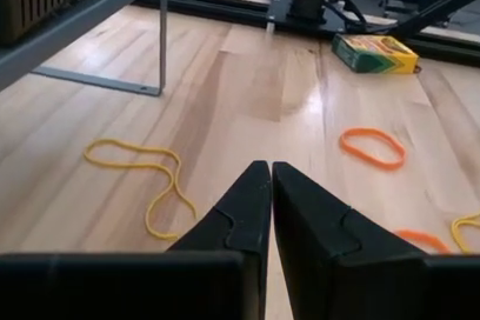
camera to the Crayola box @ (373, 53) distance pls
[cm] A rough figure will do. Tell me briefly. Roughly 52cm from the viewpoint.
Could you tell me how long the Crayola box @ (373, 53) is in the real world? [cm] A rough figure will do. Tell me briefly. 11cm end to end.
